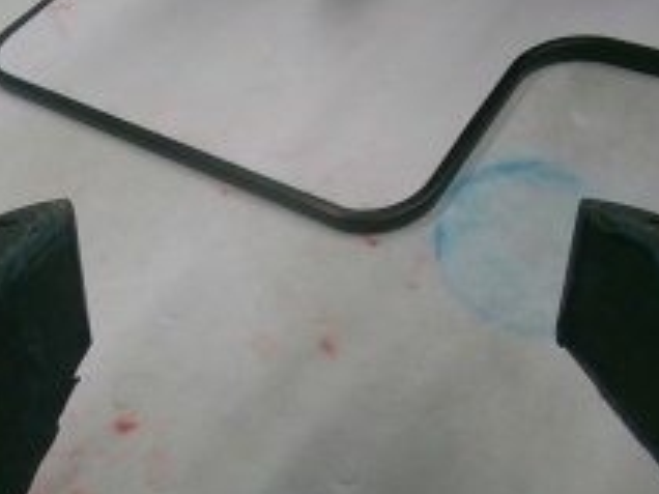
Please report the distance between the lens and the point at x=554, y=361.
5.4 in

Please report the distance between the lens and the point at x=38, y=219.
3.8 in

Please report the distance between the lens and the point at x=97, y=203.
7.0 in

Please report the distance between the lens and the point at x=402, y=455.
5.1 in

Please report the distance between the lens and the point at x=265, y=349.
5.7 in

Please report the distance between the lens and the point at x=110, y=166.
7.3 in

